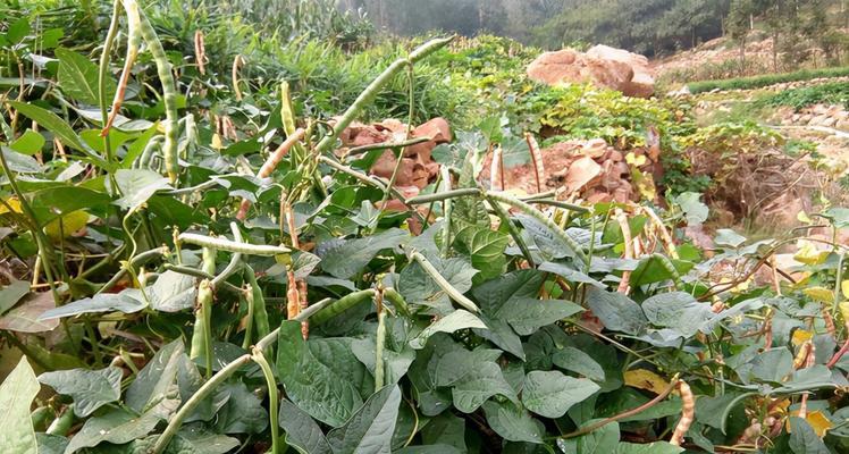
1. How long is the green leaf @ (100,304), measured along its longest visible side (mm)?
~105mm.
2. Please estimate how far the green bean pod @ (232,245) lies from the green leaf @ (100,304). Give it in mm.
~147mm.
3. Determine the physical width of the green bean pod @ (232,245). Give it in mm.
~10mm.
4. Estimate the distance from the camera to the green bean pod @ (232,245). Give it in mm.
~739mm.
